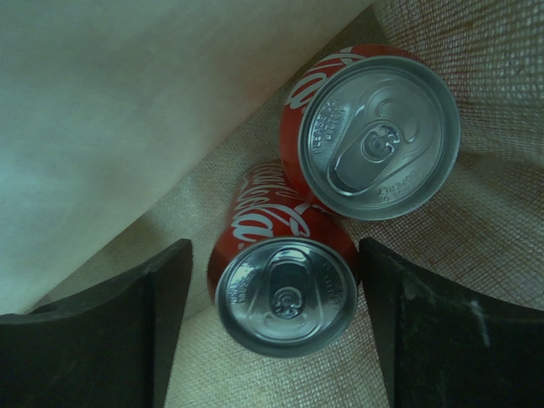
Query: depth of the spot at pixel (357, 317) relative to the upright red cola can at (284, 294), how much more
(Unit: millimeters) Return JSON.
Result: {"value_mm": 54}
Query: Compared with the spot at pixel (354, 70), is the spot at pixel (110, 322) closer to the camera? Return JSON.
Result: {"value": true}
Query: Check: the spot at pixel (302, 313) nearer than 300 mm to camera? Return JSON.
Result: {"value": true}
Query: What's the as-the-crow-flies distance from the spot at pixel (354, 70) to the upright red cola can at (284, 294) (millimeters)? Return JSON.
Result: {"value_mm": 78}
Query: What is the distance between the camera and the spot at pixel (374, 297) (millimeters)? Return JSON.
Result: {"value_mm": 126}
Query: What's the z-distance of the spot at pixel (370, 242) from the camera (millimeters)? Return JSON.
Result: {"value_mm": 135}
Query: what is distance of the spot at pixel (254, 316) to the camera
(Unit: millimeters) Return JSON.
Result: {"value_mm": 119}
